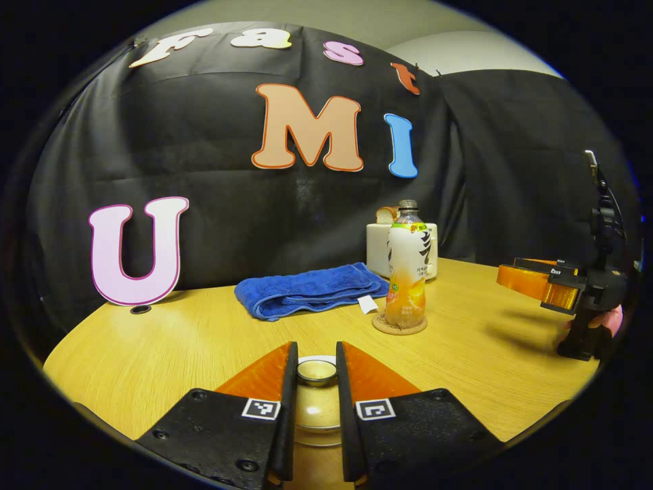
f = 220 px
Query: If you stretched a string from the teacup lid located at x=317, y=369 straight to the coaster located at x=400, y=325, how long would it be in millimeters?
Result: Roughly 221 mm
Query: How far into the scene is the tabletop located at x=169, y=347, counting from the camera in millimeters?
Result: Roughly 230 mm
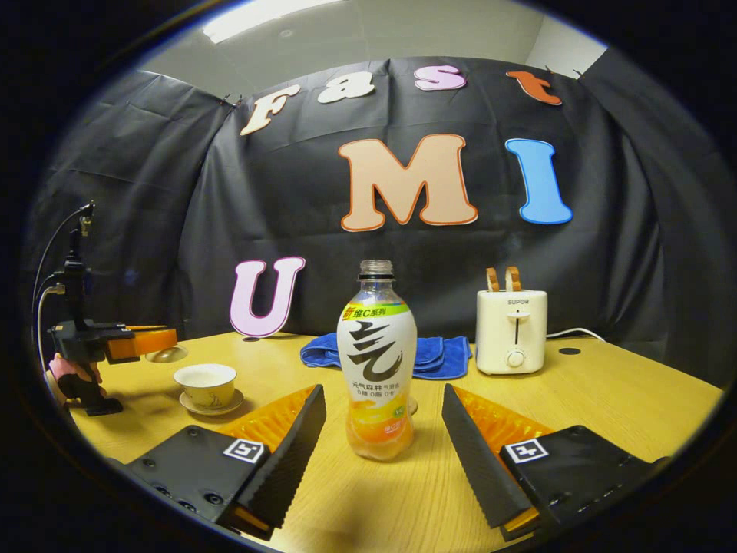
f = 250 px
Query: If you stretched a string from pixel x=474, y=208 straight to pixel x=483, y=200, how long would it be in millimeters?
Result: Roughly 36 mm
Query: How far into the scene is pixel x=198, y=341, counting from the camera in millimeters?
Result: Roughly 625 mm
